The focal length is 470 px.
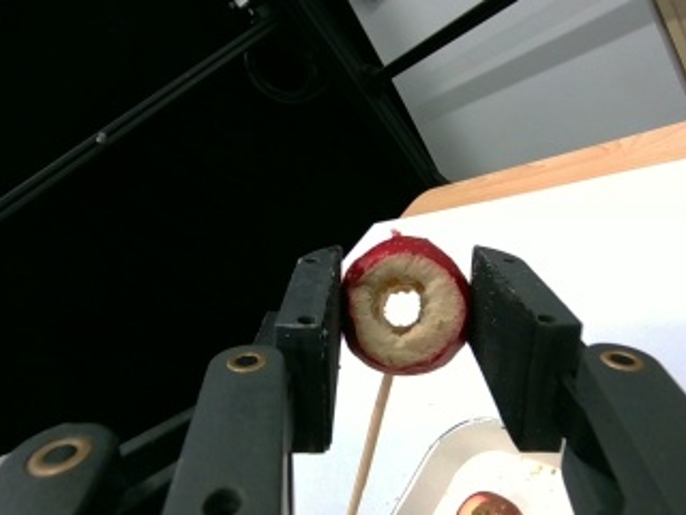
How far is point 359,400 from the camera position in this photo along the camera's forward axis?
0.358 meters

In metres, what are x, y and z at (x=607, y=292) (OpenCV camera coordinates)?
(0.160, 0.021, 0.272)

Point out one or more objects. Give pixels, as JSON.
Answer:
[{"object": "skewer", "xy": [374, 440]}]

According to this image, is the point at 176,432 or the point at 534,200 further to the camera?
the point at 534,200

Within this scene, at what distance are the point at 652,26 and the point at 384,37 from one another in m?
0.842

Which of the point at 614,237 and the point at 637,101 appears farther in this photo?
the point at 637,101

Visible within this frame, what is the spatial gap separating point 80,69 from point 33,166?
0.861ft

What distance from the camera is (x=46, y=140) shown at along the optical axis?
3.665 ft

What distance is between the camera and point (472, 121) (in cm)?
169.2

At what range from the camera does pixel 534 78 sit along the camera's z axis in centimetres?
147.3

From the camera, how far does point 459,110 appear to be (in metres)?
1.700

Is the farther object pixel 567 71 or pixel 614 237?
pixel 567 71

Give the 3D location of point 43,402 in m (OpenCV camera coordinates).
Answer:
(-0.700, 0.341, 1.129)

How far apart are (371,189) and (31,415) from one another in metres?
1.152

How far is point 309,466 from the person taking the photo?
334 millimetres

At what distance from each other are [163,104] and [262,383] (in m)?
1.326

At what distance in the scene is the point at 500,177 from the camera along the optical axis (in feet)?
1.776

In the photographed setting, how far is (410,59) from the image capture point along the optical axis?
4.345 ft
